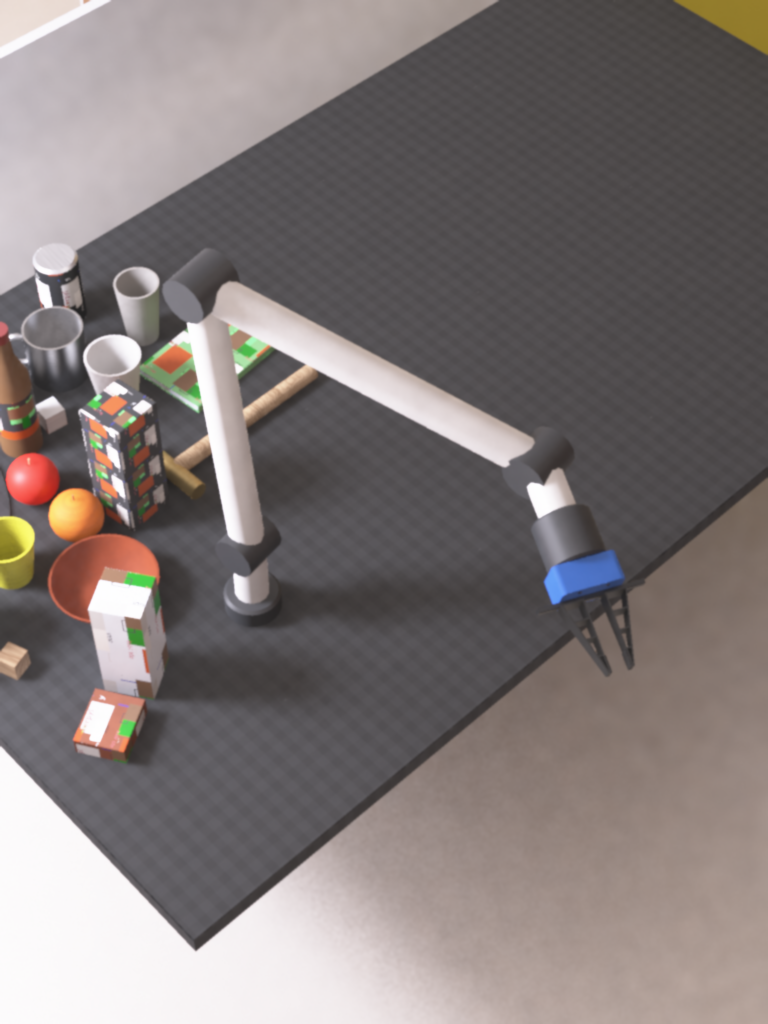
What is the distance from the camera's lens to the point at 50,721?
2.345 meters

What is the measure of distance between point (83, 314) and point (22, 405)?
287mm

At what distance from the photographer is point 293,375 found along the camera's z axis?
269.4cm

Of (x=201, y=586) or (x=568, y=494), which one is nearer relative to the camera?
(x=568, y=494)

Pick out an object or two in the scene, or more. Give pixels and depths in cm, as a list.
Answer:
- cube (13, 660): 236.8 cm
- bowl (88, 566): 248.6 cm

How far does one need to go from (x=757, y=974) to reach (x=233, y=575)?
3.441ft

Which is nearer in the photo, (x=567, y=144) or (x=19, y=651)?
(x=19, y=651)

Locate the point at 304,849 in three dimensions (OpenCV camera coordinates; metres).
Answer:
(-0.097, 0.412, 2.232)

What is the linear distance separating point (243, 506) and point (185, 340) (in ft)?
1.830

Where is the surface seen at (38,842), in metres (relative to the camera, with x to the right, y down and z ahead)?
(-0.554, 0.530, 2.930)

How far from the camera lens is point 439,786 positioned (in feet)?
9.836

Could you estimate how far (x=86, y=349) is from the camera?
2.635 meters

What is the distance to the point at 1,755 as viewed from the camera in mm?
3031

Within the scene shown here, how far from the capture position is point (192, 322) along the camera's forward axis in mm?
2028

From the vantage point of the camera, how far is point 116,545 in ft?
8.159

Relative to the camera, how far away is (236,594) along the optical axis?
2.428m

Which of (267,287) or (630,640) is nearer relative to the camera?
(630,640)

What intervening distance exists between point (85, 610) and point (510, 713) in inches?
35.79
